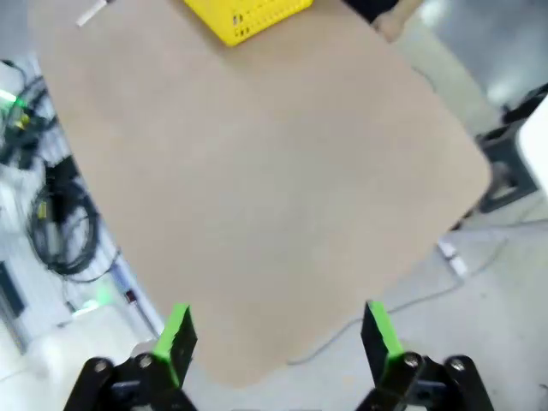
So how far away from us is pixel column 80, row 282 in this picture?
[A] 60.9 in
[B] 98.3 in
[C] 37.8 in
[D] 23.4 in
D

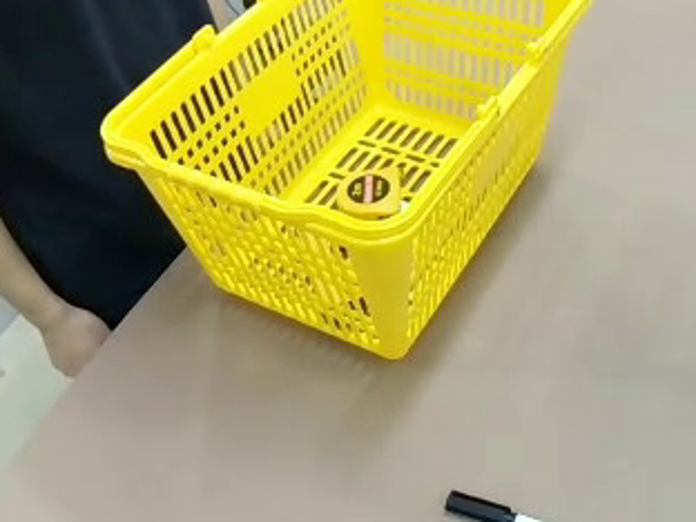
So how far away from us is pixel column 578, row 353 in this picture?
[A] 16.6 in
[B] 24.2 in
B

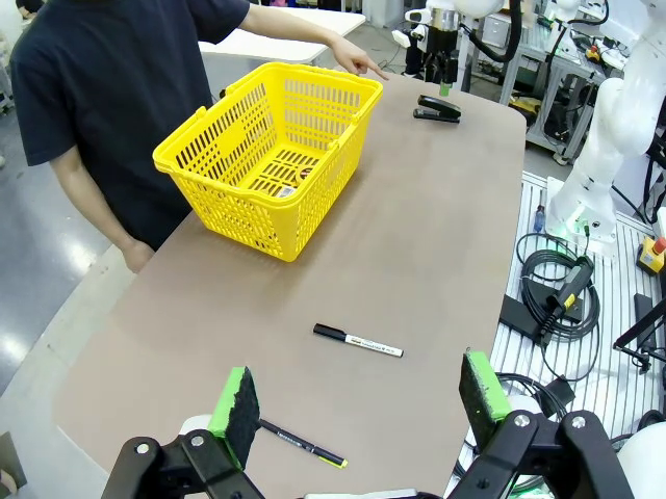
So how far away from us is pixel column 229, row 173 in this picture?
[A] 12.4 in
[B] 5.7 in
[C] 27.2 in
C

